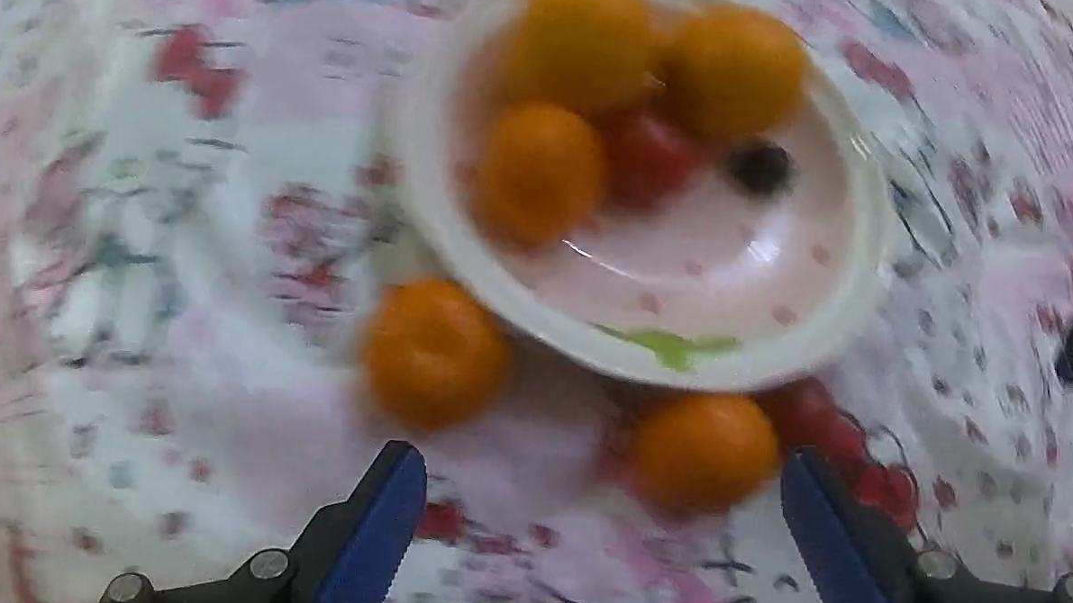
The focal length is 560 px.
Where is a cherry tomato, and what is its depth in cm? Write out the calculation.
Pixel: (652, 157)
Opposite edges: (645, 106), (659, 201)
Apparent size = √((659 - 645)² + (201 - 106)²) = 96 px
Actual size ≈ 3.5 cm
Distance from the camera = focal length · actual size / apparent size = 560 · 3.5 / 96 = 20.4 cm
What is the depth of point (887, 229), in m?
0.205
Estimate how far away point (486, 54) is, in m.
0.194
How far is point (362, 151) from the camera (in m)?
0.174
